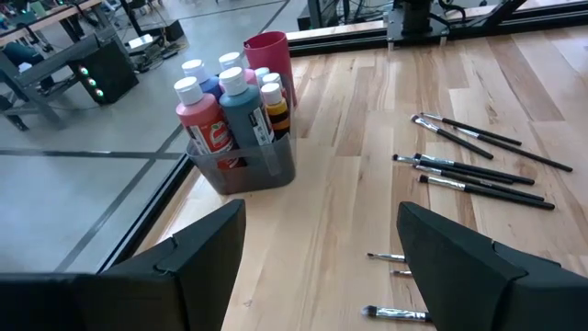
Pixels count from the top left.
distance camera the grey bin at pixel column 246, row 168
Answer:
15.5 in
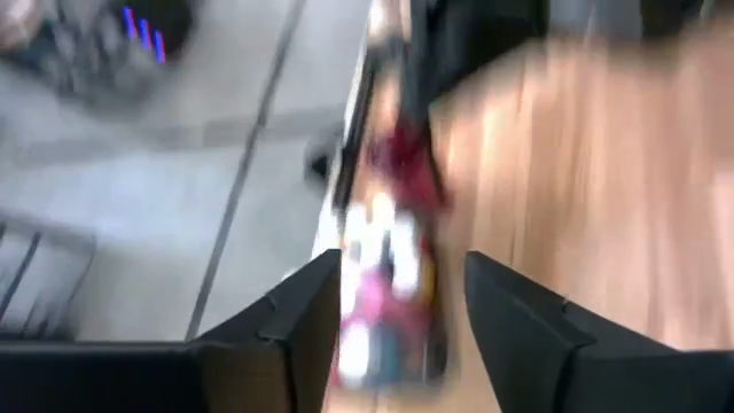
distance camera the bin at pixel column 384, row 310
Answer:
12.6 in
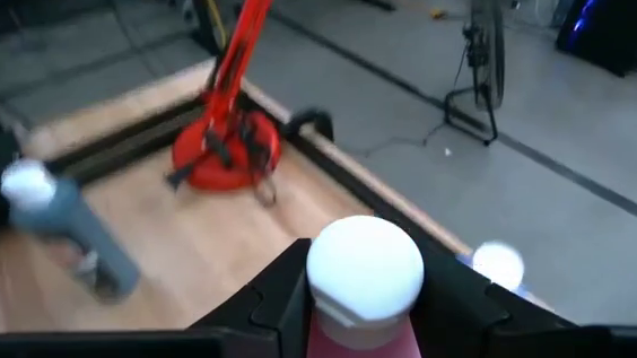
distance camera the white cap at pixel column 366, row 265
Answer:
3.3 in
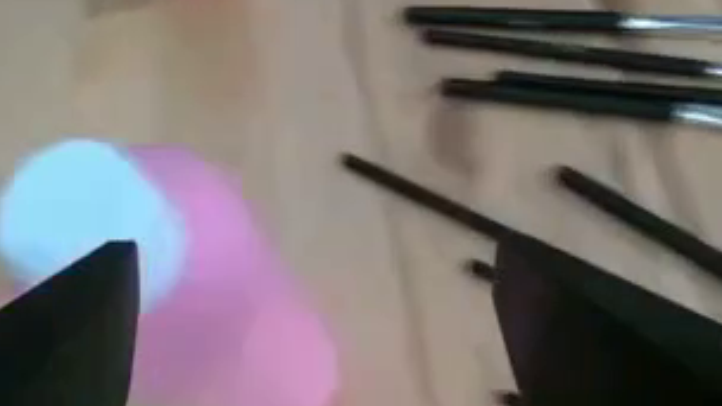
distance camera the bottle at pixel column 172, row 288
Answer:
5.5 in
